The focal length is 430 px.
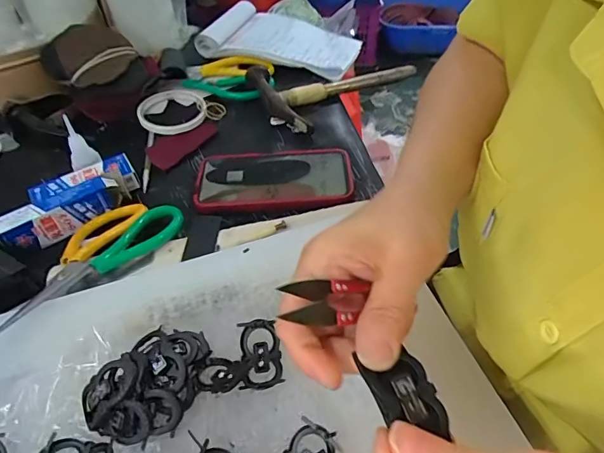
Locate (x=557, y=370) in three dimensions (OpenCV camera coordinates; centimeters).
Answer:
(13.8, 7.8, 23.3)

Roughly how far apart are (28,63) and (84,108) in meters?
0.11

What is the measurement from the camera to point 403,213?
23.1 centimetres

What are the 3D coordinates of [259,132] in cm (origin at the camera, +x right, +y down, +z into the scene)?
(-5.4, -11.9, 54.9)

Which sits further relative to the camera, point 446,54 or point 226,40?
point 226,40

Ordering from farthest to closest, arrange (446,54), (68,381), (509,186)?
(446,54) > (68,381) > (509,186)

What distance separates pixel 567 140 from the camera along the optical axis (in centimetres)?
22.1

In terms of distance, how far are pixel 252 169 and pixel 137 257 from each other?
0.536 feet

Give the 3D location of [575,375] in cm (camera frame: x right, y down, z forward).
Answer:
(14.2, 7.8, 22.4)

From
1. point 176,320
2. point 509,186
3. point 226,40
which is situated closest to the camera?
point 509,186

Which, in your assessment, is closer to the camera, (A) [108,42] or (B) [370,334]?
(B) [370,334]

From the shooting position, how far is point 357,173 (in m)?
0.48

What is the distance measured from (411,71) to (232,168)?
1.158 ft

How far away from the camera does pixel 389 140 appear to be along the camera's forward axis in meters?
1.15

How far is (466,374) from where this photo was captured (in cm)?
31.1

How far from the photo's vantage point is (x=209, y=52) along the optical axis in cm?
67.1

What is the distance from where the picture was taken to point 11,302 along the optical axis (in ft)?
1.15

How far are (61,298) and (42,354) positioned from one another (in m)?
0.05

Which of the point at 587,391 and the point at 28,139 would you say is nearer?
the point at 587,391

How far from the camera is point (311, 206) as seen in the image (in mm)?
444

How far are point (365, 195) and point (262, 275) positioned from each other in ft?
0.57

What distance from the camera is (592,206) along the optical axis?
211 millimetres

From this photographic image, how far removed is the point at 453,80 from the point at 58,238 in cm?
39.5
